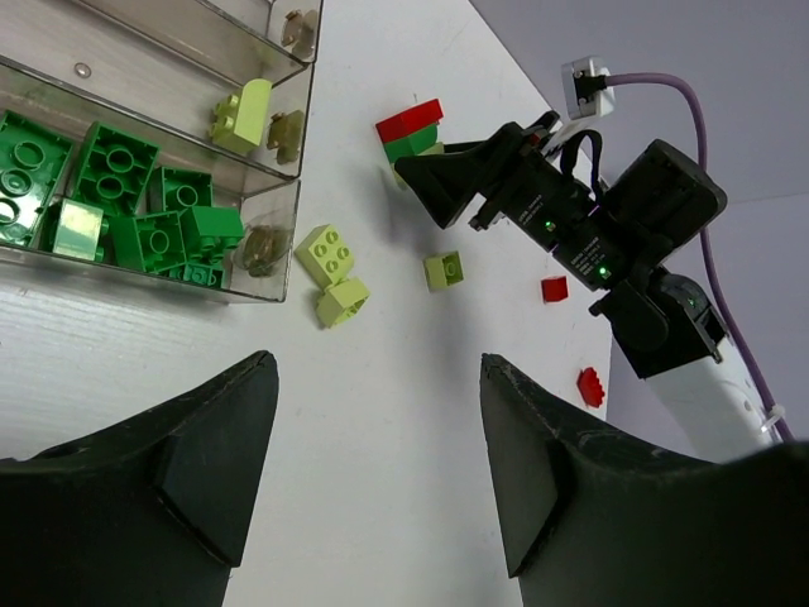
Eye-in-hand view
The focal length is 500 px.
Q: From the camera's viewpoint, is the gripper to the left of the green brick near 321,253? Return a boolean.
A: false
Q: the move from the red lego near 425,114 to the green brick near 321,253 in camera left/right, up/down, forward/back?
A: 8.4 cm to the left; 13.9 cm down; 8.2 cm back
